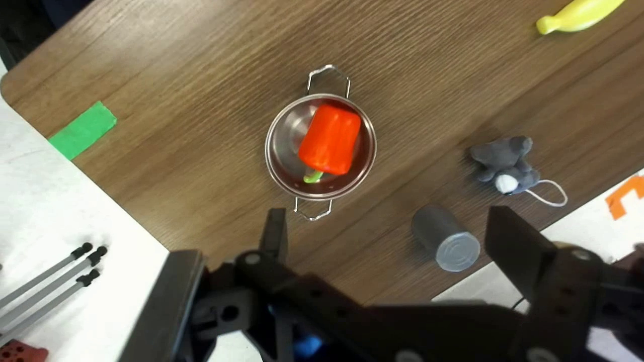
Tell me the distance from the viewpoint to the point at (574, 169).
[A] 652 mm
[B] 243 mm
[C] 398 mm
C
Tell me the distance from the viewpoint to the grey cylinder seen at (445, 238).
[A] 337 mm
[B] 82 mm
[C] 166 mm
A
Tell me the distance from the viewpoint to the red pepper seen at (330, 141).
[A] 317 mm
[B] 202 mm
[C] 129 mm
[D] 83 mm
A
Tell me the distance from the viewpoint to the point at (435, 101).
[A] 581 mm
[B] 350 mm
B
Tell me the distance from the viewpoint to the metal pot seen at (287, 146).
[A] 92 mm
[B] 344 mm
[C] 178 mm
B
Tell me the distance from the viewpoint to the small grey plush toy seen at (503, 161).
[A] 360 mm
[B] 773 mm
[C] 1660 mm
A
